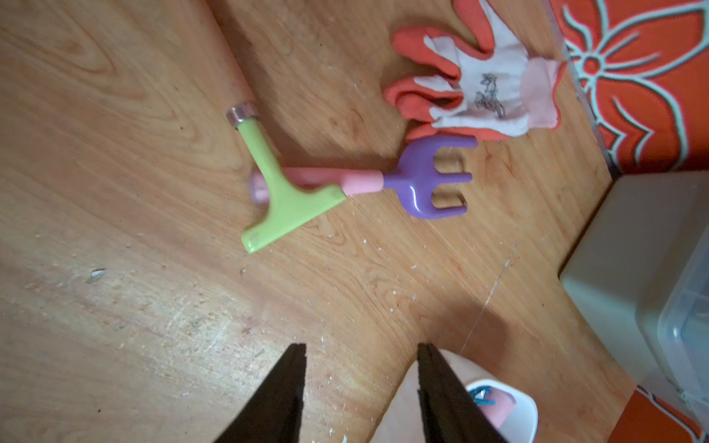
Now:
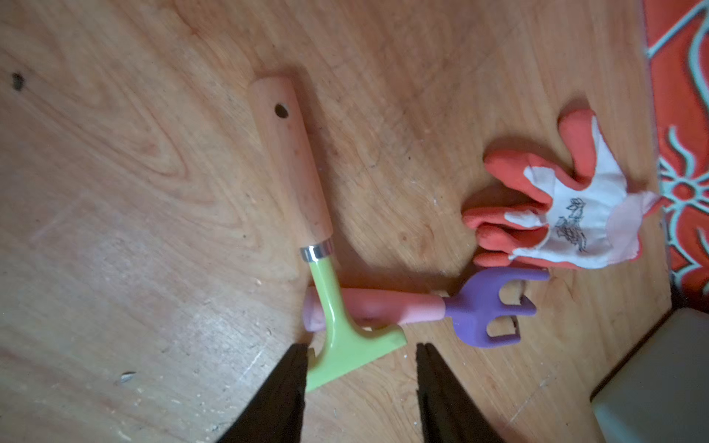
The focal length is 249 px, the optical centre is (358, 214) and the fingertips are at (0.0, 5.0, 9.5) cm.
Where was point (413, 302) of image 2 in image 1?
[351, 172]
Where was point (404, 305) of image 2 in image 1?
[342, 174]
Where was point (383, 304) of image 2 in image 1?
[322, 174]
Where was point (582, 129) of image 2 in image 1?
[471, 2]
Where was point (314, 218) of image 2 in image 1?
[231, 80]
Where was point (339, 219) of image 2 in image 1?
[267, 106]
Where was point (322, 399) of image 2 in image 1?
[293, 288]
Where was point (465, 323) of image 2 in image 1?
[406, 192]
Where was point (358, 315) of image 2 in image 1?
[298, 182]
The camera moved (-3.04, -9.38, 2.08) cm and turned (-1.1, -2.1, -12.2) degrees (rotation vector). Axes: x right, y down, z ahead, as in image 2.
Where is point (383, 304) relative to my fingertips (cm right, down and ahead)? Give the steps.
Match in image 1: (322, 174)
Lens distortion: small
Corrected for the turn = (322, 174) rotated by (1.1, 2.1, 12.2) degrees = (341, 164)
Disparity in y = 164 - 304 = -140 px
Pixels from centre = 164 - 214 = -50 px
Depth = (focal length × move down - pixels from centre × move ahead) / disparity = (249 × (-9.38) - (-50) × 2.08) / (-140) = (-2335.62 - (-104)) / (-140) = -2231.62 / (-140) = 15.9 cm
Right of the camera ≈ 1.7 cm
Down from the camera ≈ 5.4 cm
From the fingertips = (right, down, depth) - fingertips = (1.7, 5.4, 15.9) - (0.0, 5.0, 9.5) = (1.7, 0.4, 6.4) cm
Between the fingers? no
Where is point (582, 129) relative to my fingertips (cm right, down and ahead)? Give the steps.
Match in image 1: (471, 2)
Lens distortion: small, but non-square pixels can throw off triangulation
Depth ≈ 19.6 cm
Right of the camera ≈ 17.7 cm
Down from the camera ≈ -6.3 cm
From the fingertips = (right, down, depth) - fingertips = (17.7, -6.3, 19.6) - (0.0, 5.0, 9.5) = (17.7, -11.3, 10.1) cm
Between the fingers? no
